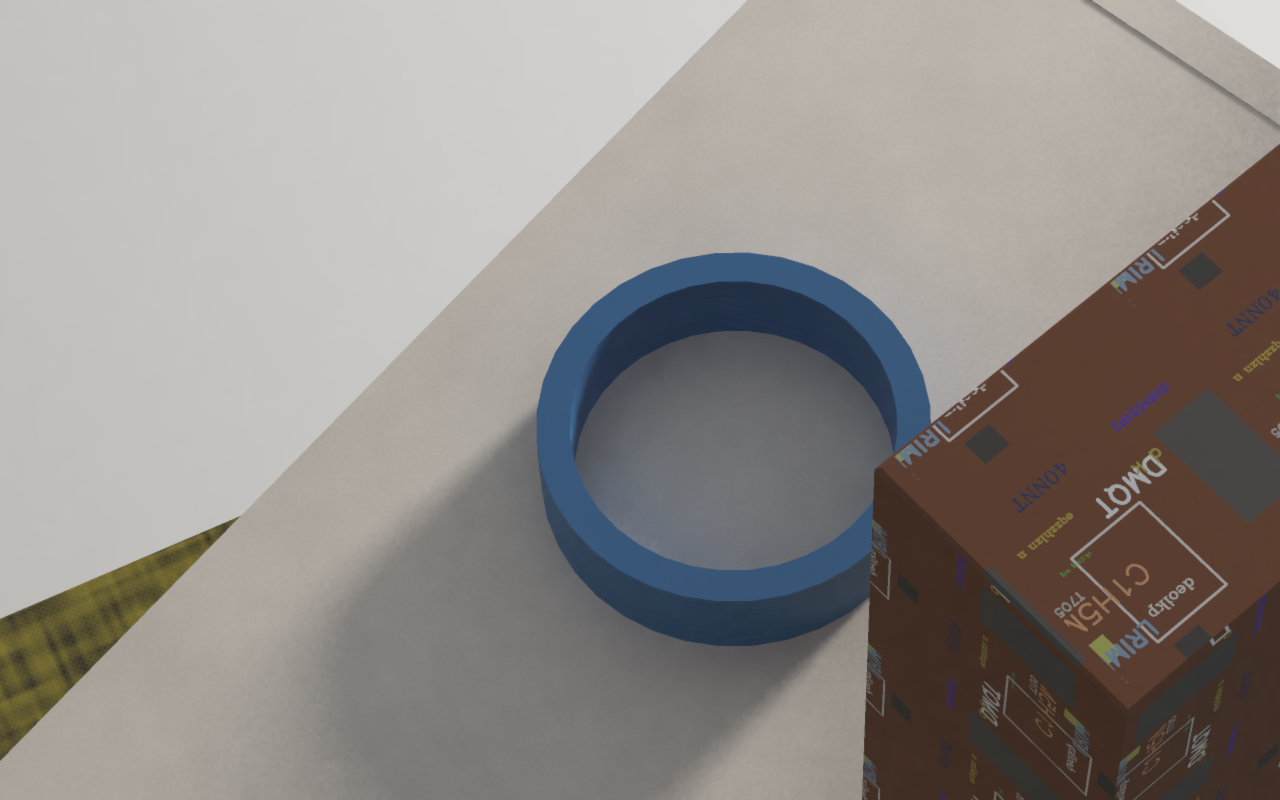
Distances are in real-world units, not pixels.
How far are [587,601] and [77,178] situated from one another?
1324 mm

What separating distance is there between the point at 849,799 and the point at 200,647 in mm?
155

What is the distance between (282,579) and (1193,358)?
11.31 inches

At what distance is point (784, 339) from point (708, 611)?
85 millimetres

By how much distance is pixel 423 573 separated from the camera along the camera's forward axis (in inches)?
40.26

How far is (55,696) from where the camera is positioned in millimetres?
1372

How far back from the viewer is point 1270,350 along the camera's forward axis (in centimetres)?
81.0

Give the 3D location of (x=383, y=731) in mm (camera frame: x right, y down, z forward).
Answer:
(-59, 76, 1004)

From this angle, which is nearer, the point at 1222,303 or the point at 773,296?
the point at 1222,303

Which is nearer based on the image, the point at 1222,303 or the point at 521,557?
the point at 1222,303

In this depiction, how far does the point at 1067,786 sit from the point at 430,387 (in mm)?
267

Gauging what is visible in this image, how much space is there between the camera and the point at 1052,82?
1082 millimetres

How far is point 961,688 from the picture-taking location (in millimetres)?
840

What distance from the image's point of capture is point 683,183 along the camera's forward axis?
3.513 ft

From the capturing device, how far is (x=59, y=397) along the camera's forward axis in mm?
2238

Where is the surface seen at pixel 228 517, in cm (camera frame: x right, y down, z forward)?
(-20.8, 5.9, 220.2)

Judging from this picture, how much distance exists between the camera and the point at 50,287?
7.445 feet

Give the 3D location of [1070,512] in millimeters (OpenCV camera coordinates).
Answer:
(78, 21, 796)

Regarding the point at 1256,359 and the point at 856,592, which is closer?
the point at 1256,359

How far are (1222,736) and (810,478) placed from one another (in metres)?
0.215

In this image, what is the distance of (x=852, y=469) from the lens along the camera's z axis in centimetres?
103.2
